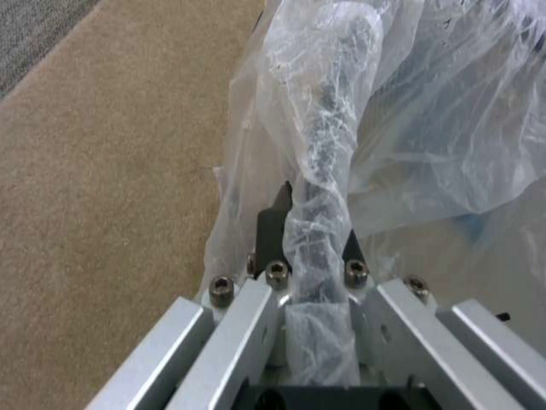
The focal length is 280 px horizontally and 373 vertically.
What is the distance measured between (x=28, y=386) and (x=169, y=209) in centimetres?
20.2

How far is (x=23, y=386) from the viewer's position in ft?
0.934

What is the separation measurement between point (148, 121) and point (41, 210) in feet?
0.509

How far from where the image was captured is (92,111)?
379mm

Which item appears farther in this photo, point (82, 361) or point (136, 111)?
point (136, 111)

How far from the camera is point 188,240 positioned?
366 millimetres

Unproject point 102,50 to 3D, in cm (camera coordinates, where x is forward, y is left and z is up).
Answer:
(40.7, 25.5, 17.4)

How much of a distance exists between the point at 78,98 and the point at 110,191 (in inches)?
4.58

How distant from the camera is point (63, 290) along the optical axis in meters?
0.316

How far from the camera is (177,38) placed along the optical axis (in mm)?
445

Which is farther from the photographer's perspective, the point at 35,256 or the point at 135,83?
the point at 135,83

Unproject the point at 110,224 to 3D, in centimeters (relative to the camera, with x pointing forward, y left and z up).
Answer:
(34.8, 20.7, -1.7)

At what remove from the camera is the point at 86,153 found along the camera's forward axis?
0.362m

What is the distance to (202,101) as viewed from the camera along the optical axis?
0.426 meters

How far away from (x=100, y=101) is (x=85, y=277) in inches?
7.31

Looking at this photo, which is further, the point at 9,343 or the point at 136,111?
the point at 136,111

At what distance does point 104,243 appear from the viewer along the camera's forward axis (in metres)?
0.340

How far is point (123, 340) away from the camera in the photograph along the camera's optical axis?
1.045 feet

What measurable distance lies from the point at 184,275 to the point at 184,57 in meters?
0.262

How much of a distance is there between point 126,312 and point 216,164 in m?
0.187

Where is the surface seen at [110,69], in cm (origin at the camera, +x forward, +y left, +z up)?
(40.2, 24.1, 15.1)
